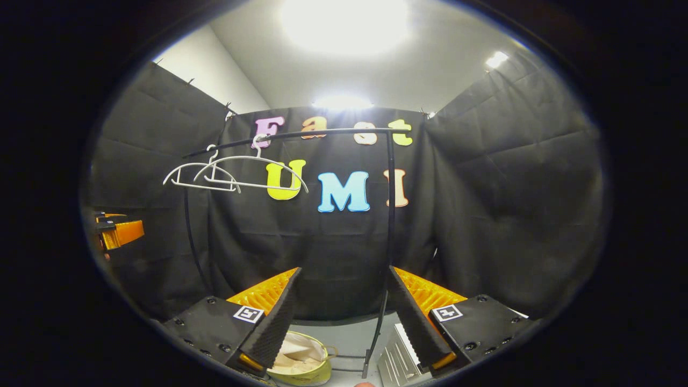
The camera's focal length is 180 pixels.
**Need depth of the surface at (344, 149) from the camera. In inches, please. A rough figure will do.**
The depth is 47 in.

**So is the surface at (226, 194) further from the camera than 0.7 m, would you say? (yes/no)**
yes

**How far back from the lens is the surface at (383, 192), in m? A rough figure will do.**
Around 1.15 m.

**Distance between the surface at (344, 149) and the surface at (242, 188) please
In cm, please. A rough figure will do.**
My estimate is 81 cm.

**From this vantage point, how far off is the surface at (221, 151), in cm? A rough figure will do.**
Depth: 112 cm.

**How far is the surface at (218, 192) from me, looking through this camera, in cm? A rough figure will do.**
The depth is 104 cm.

